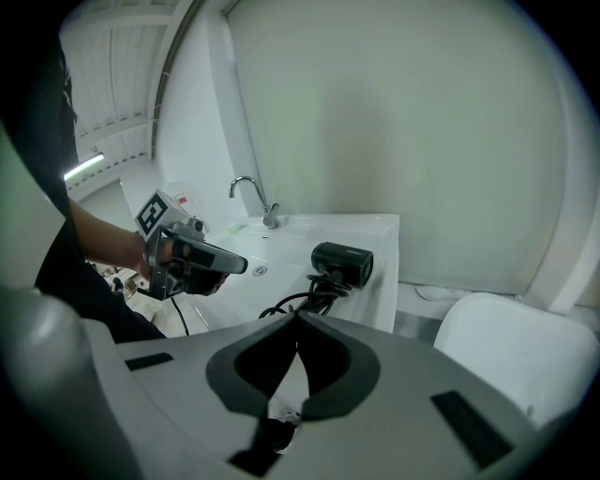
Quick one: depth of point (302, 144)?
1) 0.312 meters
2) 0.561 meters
2) 0.561 meters
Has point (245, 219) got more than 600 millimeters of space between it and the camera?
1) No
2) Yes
2) Yes
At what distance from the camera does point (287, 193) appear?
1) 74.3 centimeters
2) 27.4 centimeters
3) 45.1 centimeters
1) 74.3 centimeters
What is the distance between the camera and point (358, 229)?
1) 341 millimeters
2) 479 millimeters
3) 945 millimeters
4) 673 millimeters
2) 479 millimeters
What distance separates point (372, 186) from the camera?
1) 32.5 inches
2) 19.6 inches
2) 19.6 inches
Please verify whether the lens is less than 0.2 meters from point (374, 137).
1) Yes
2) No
2) No
